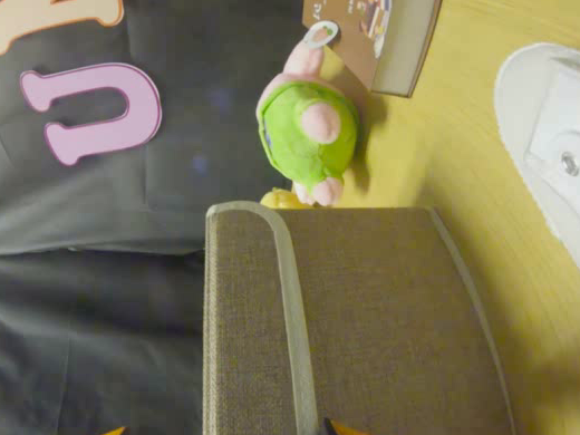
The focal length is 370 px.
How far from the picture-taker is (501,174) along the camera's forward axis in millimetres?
207

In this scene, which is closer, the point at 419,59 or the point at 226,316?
the point at 226,316

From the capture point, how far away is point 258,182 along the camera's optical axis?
0.938 meters

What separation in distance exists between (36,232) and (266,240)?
108.8 centimetres

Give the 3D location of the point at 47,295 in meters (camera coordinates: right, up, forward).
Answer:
(-0.704, -0.232, 0.876)

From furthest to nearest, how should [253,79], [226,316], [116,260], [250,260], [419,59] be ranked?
[116,260]
[253,79]
[419,59]
[250,260]
[226,316]

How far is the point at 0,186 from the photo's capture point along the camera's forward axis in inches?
32.01

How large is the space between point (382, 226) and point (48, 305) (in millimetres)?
999

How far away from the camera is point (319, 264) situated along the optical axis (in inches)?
8.11

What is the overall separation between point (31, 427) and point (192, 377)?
464 millimetres

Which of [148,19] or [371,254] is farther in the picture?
[148,19]

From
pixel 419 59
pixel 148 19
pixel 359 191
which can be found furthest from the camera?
pixel 148 19

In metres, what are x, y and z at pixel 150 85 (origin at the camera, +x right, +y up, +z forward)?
(-0.280, 0.342, 0.705)

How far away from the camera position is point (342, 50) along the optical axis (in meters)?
0.344

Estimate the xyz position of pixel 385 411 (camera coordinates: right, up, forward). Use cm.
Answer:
(4.8, -9.8, 14.3)

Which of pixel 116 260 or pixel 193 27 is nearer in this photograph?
pixel 193 27

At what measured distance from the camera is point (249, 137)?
0.839 m

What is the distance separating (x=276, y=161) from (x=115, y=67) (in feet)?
1.652

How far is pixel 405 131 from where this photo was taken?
0.321 metres

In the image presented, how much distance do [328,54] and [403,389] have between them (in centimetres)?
46.6

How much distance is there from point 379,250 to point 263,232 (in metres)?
0.075

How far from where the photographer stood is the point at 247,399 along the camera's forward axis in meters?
0.132

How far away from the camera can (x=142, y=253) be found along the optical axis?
1026 mm
